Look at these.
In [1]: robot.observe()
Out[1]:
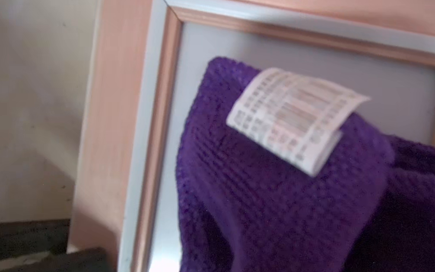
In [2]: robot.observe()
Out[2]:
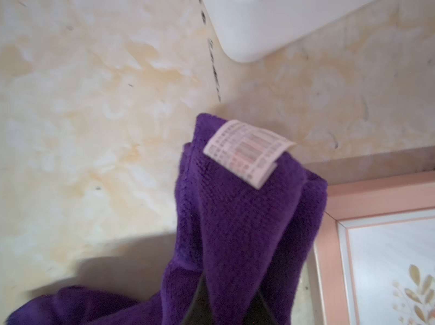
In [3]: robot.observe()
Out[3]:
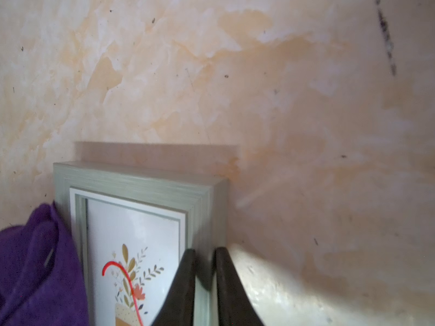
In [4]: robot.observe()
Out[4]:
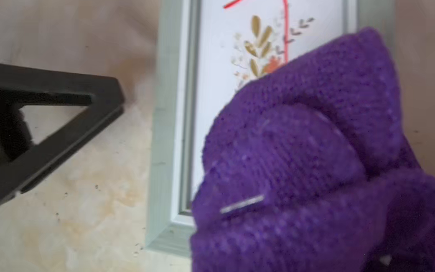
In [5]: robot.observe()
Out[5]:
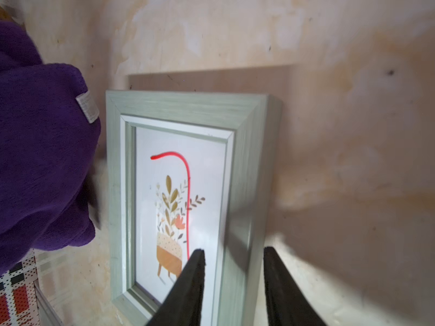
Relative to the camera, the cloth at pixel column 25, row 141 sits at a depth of 12.7 cm.
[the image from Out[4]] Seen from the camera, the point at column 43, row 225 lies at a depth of 28.2 cm.
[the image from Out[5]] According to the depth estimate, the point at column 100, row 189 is 23.1 cm from the camera.
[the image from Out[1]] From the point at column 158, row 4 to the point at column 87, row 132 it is 5.2 cm.
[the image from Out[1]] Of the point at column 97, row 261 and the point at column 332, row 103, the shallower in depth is the point at column 332, row 103.
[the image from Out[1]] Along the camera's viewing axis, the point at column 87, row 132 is 11.7 cm out.
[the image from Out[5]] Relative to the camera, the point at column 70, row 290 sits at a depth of 35.0 cm.
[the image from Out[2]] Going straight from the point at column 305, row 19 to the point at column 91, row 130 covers 17.7 cm.
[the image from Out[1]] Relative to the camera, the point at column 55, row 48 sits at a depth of 13.1 cm.
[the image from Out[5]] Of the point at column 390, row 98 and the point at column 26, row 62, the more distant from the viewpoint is the point at column 26, row 62.
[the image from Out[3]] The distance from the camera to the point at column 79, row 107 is 15.7 cm.
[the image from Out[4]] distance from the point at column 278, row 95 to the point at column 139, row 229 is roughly 18.4 cm
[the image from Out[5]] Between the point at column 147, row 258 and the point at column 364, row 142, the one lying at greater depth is the point at column 147, row 258.
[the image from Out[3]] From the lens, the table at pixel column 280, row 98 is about 9.7 cm away.
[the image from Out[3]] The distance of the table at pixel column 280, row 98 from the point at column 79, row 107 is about 16.9 cm.
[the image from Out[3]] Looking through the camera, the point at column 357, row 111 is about 8.6 cm away.
